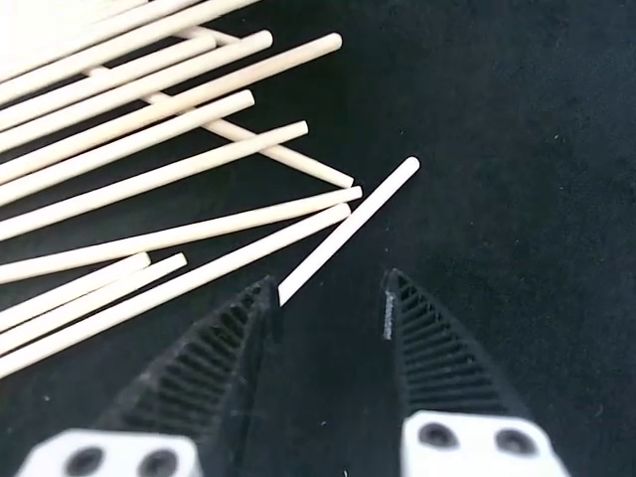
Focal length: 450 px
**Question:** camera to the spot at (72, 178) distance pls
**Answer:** 6.3 in

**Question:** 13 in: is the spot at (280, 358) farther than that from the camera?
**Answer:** No

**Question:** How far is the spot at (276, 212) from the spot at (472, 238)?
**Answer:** 3.0 in

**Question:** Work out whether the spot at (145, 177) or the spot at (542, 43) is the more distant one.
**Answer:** The spot at (542, 43)

